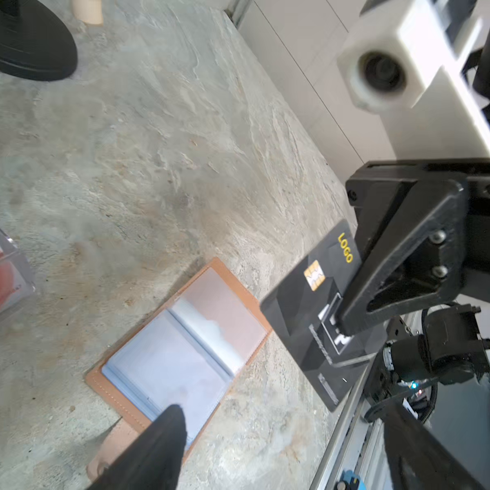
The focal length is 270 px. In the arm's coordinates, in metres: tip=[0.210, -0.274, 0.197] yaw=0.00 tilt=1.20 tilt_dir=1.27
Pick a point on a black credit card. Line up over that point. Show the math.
Black credit card: at (312, 305)
Where the gripper would land: (143, 445)
Offset right in the image: about 0.012 m
Offset up in the image: about 0.041 m
Image right, in the arm's axes = (cos(yaw), sin(yaw)) = (cos(0.00), sin(0.00)) = (1.000, 0.000)
Image up, in the arm's axes = (-sin(yaw), cos(yaw)) = (0.000, 1.000)
Move = offset right * image right + offset up * image up = 0.012 * (1.000, 0.000) + 0.041 * (0.000, 1.000) = (0.012, 0.041) m
New position = tip + move = (0.210, -0.274) + (0.012, 0.041) = (0.222, -0.233) m
Length of the move = sqrt(0.012^2 + 0.041^2) = 0.043 m
Lined up to begin with (within 0.02 m)? 0.043 >= 0.02, so no
